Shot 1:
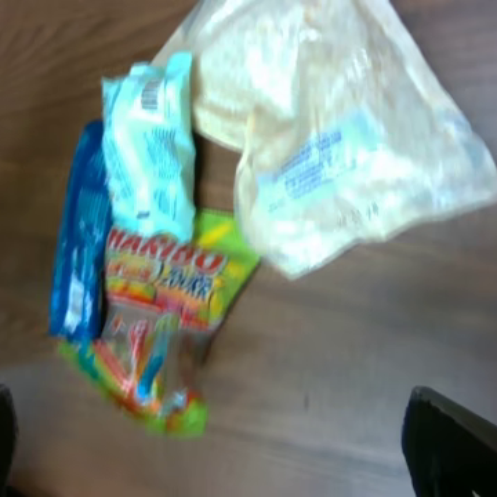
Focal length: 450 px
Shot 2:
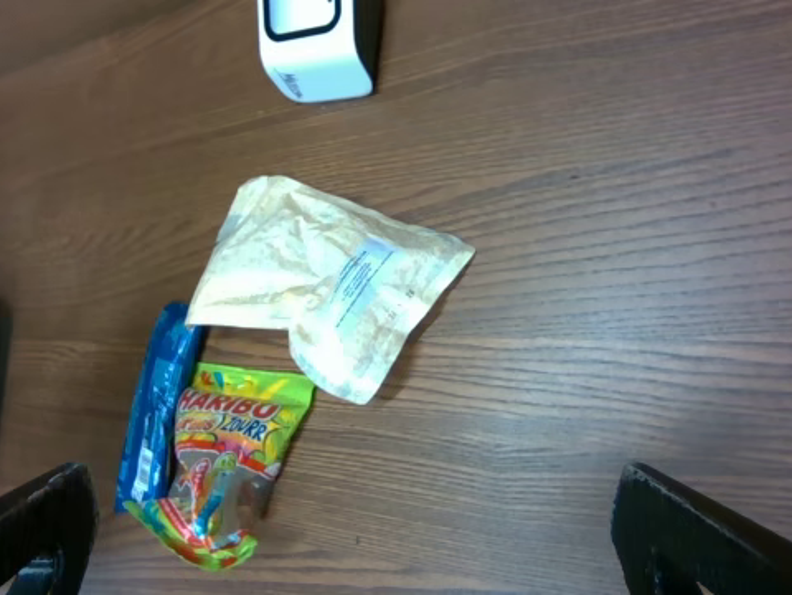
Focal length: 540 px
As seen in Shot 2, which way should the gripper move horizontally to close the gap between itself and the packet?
Left

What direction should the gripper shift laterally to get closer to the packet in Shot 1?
Left

